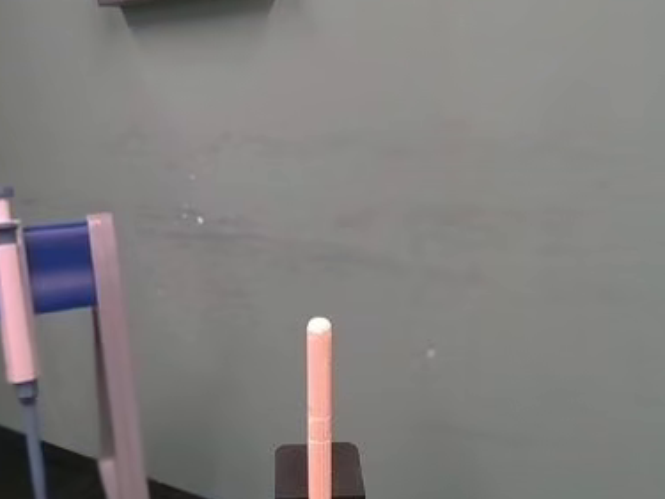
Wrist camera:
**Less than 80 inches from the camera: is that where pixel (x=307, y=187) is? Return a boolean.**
true

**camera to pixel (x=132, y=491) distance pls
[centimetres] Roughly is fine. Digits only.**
55

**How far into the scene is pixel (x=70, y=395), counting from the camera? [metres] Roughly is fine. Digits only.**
1.13

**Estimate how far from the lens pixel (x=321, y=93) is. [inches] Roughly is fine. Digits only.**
31

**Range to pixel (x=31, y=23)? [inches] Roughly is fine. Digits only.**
39

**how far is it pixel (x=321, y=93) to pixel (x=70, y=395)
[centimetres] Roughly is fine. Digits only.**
68

